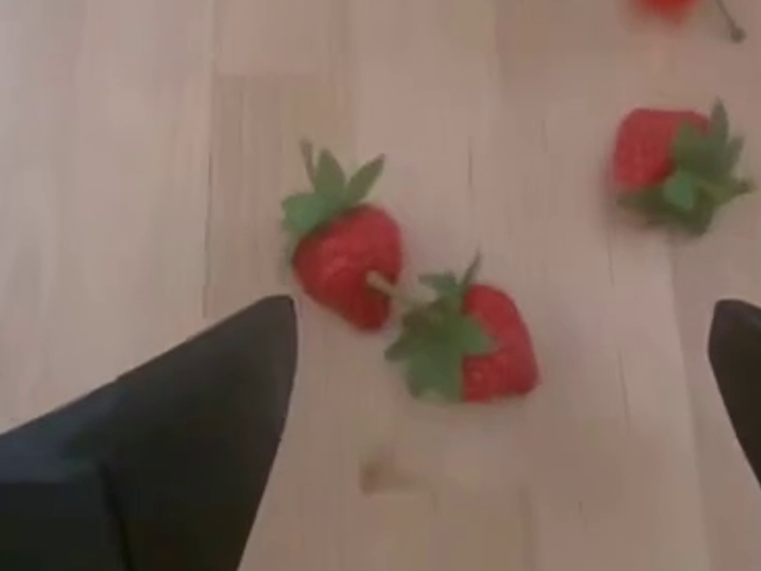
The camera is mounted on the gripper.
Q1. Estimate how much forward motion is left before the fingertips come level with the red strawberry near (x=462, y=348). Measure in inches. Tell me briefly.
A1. The red strawberry near (x=462, y=348): 2.1 in.

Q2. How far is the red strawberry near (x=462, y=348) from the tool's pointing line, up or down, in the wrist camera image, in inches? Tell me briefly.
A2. About 1.3 in down.

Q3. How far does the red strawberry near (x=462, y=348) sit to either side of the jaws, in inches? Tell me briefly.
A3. About 0.3 in to the left.

